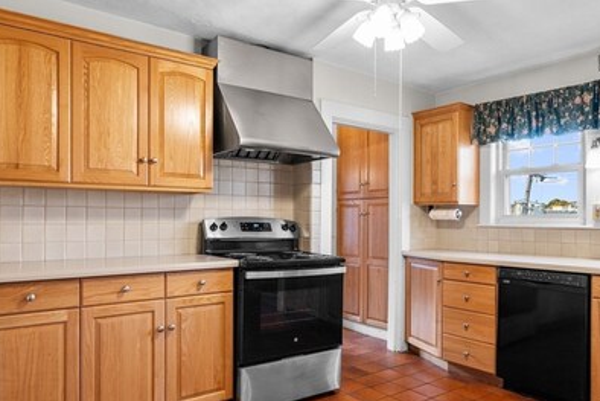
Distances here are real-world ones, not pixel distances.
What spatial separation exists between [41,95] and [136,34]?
781mm

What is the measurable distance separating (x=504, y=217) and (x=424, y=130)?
102 cm

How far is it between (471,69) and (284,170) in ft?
5.56

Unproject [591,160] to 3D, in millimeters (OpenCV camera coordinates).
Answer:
(2062, -280, 3134)

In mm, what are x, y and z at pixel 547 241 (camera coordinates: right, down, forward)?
(1892, 314, 3396)

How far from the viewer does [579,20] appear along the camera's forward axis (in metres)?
2.68

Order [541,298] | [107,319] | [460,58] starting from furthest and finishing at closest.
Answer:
[460,58] > [541,298] > [107,319]

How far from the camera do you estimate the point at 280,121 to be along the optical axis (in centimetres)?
306

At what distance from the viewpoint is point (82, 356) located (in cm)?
231

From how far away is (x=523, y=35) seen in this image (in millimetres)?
2945

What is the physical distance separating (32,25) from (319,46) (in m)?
1.43

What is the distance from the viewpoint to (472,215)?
3928 millimetres

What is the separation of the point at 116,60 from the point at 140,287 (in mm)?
1241

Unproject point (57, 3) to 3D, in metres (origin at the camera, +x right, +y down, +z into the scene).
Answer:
(-1.33, -1.08, 2.74)

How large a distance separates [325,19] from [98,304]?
202 centimetres

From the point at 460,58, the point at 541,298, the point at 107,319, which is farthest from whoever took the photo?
the point at 460,58

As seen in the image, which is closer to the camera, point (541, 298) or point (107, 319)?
point (107, 319)

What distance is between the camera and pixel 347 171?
482 cm

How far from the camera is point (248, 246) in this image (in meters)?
3.32

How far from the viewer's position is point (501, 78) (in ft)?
12.3

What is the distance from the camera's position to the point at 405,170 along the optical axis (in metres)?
4.07

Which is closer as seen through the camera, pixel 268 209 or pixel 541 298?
pixel 541 298

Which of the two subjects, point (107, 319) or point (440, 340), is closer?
point (107, 319)
